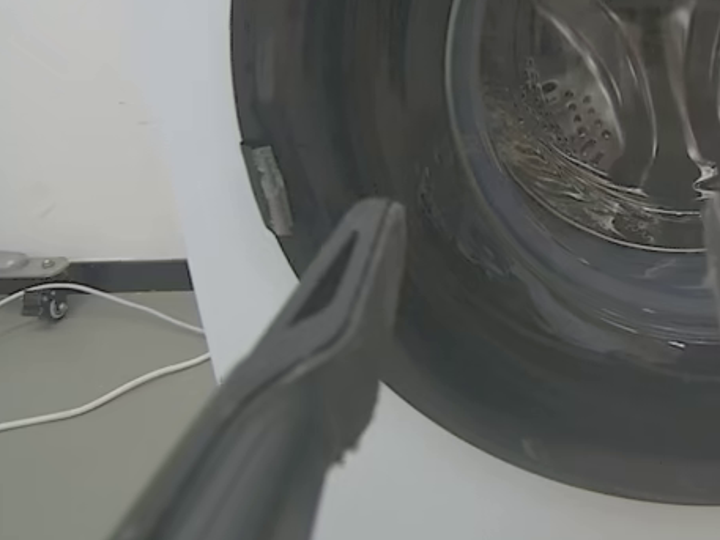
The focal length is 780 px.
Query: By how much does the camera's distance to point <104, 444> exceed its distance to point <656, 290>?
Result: 53.6 cm
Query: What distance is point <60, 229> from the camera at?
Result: 124.5 cm
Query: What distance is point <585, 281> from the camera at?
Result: 45.5 cm
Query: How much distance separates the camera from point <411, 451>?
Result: 52.3 cm
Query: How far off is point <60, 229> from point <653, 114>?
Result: 100.1 cm
